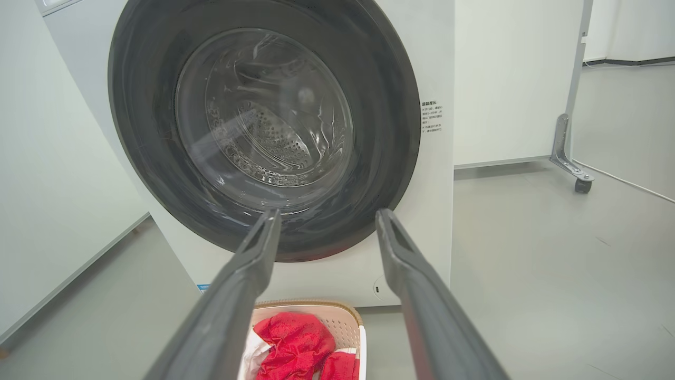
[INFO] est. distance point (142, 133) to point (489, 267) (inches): 34
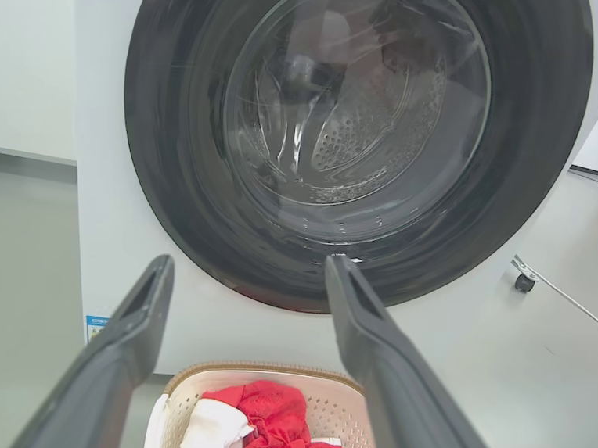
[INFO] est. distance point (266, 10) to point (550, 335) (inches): 48
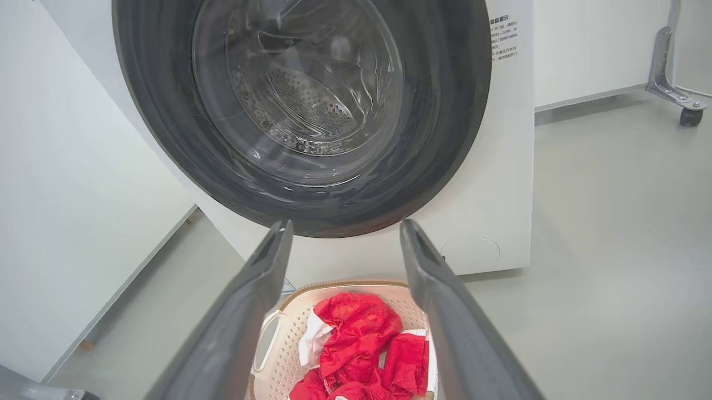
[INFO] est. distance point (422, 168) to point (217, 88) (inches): 14
